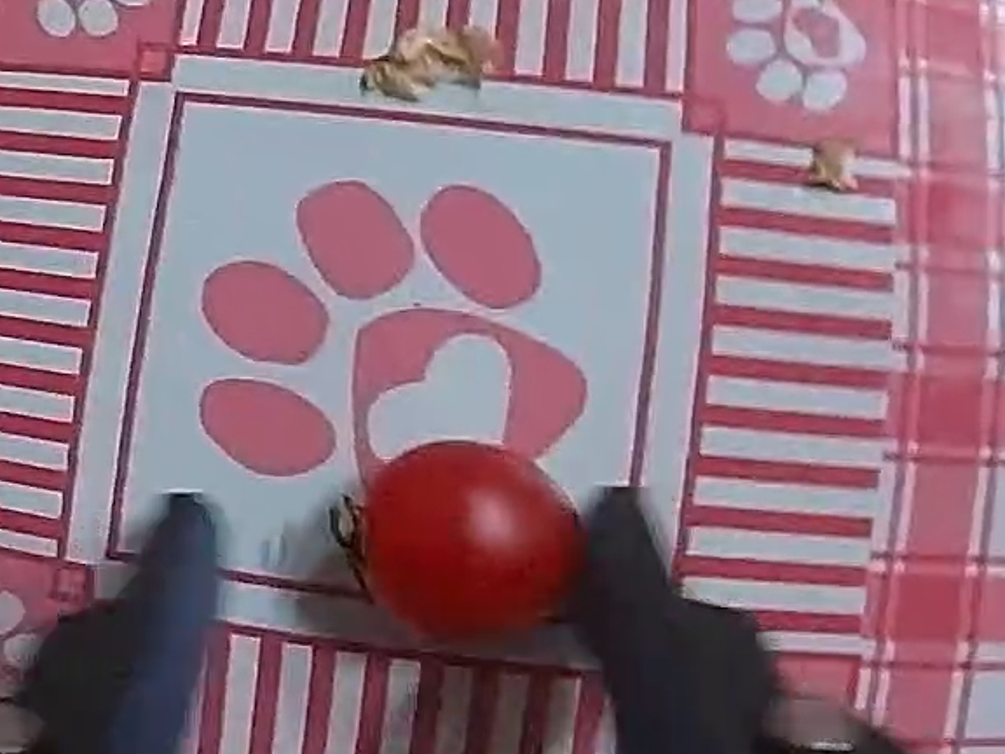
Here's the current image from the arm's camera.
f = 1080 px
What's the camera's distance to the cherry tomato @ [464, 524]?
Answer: about 11.2 cm
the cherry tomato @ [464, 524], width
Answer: about 2.4 cm
